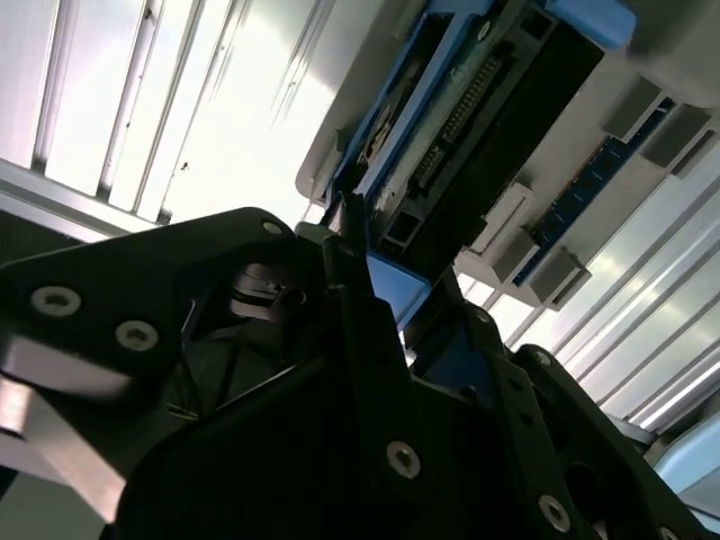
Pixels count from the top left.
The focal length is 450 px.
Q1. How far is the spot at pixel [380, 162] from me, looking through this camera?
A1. I'd estimate 14.7 cm.

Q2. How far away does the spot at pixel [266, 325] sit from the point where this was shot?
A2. About 10.7 cm from the camera.

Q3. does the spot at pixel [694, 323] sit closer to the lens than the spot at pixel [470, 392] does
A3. Nope

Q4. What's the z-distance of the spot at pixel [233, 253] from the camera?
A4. The depth is 9.4 cm.

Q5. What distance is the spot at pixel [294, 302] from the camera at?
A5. About 11.0 cm.

